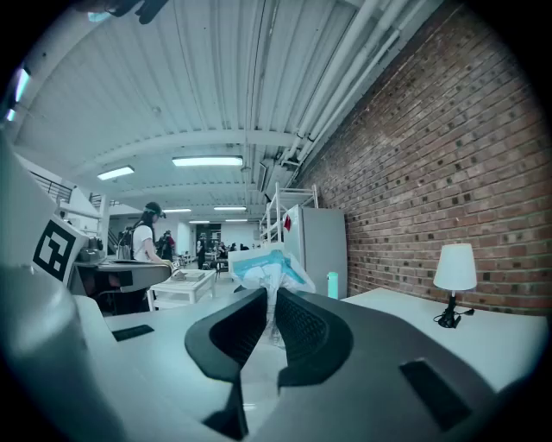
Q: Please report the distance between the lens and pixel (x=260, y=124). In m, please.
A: 1.72
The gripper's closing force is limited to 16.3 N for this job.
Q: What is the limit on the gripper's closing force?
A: 16.3 N
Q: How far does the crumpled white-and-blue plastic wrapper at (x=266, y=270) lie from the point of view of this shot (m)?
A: 0.11
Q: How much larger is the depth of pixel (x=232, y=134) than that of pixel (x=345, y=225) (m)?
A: 0.37
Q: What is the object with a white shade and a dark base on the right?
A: A table lamp
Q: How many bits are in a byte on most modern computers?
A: Eight
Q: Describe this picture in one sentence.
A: A wide-angle gripper view shows dark jaws at a crumpled white-and-blue plastic item in a large room with a brick wall, tables, a lamp and people in the background.
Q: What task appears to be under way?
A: Gripping a crumpled plastic item
